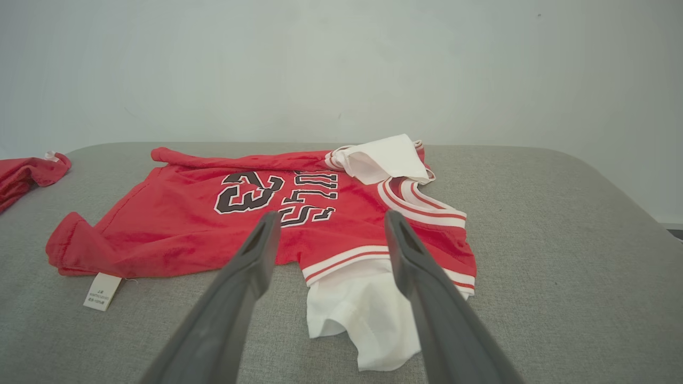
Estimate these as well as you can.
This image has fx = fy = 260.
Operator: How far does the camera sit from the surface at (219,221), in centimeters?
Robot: 29.8
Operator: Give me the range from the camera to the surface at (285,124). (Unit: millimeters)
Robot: 647
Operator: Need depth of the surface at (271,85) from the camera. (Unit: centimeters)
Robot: 59.7
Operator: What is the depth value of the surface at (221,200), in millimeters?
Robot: 327
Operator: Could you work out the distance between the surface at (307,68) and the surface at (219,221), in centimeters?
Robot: 40.7
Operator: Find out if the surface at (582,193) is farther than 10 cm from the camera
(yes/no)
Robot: yes
